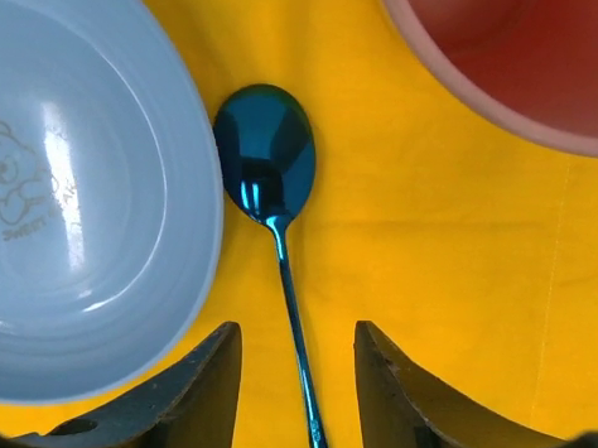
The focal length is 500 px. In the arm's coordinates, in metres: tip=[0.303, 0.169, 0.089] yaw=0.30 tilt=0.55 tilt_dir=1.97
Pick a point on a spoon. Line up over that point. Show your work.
Spoon: pixel (263, 130)
Going straight down, the gripper lands at: (309, 255)
Gap right in the image ~ -0.018 m
Gap up in the image ~ 0.054 m
Image right, in the arm's axes = (cos(yaw), sin(yaw)) = (cos(0.30), sin(0.30)) = (0.955, 0.296)
Image up, in the arm's axes = (-sin(yaw), cos(yaw)) = (-0.296, 0.955)
Move = gap right * image right + gap up * image up = -0.018 * (0.955, 0.296) + 0.054 * (-0.296, 0.955) = (-0.033, 0.046) m
New position = tip + move = (0.303, 0.169) + (-0.033, 0.046) = (0.270, 0.215) m
Distance to move = sqrt((-0.033)**2 + 0.046**2) = 0.057 m
Already lined up (within 0.02 m)? 0.057 >= 0.02, so no
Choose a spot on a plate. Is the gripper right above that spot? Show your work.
Plate: pixel (63, 200)
Going straight down, the gripper lands at: (309, 255)
Gap right in the image ~ -0.106 m
Gap up in the image ~ 0.023 m
Image right, in the arm's axes = (cos(yaw), sin(yaw)) = (cos(0.30), sin(0.30)) = (0.955, 0.296)
Image up, in the arm's axes = (-sin(yaw), cos(yaw)) = (-0.296, 0.955)
Move = gap right * image right + gap up * image up = -0.106 * (0.955, 0.296) + 0.023 * (-0.296, 0.955) = (-0.108, -0.009) m
New position = tip + move = (0.303, 0.169) + (-0.108, -0.009) = (0.195, 0.160) m
Distance to move = sqrt((-0.108)**2 + (-0.009)**2) = 0.108 m
Lined up (within 0.02 m)? 0.108 >= 0.02, so no
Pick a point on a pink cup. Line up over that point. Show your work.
Pink cup: pixel (545, 67)
Going straight down, the gripper lands at: (309, 255)
Gap right in the image ~ 0.069 m
Gap up in the image ~ 0.076 m
Image right, in the arm's axes = (cos(yaw), sin(yaw)) = (cos(0.30), sin(0.30)) = (0.955, 0.296)
Image up, in the arm's axes = (-sin(yaw), cos(yaw)) = (-0.296, 0.955)
Move = gap right * image right + gap up * image up = 0.069 * (0.955, 0.296) + 0.076 * (-0.296, 0.955) = (0.043, 0.093) m
New position = tip + move = (0.303, 0.169) + (0.043, 0.093) = (0.346, 0.262) m
Distance to move = sqrt(0.043**2 + 0.093**2) = 0.102 m
Already lined up (within 0.02 m)? 0.102 >= 0.02, so no
